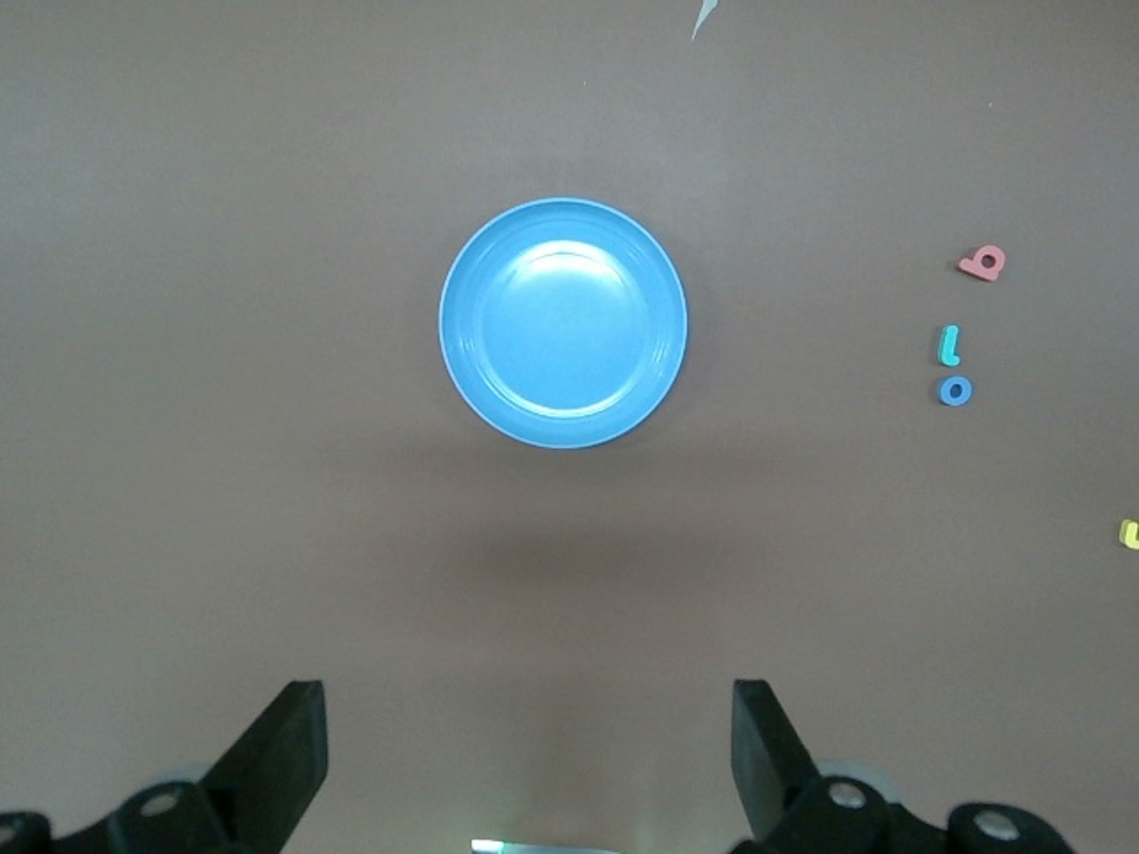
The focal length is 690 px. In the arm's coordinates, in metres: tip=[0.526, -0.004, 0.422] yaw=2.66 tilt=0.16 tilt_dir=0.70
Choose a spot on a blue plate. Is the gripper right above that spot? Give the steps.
Blue plate: at (563, 315)
Spot straight below the gripper: (592, 391)
Offset right in the picture ≈ -0.023 m
Offset up in the picture ≈ 0.063 m
Picture right, in the arm's axes = (cos(yaw), sin(yaw)) = (cos(2.66), sin(2.66)) = (-0.886, 0.463)
Picture up, in the arm's axes = (-sin(yaw), cos(yaw)) = (-0.463, -0.886)
Move = offset right × picture right + offset up × picture up = -0.023 × (-0.886, 0.463) + 0.063 × (-0.463, -0.886) = (-0.009, -0.066) m
Goal = tip + move = (0.526, -0.004) + (-0.009, -0.066) = (0.517, -0.070) m
Length of the move = √((-0.009)² + (-0.066)²) = 0.067 m
Lined up (within 0.02 m)? 0.067 ≥ 0.02, so no
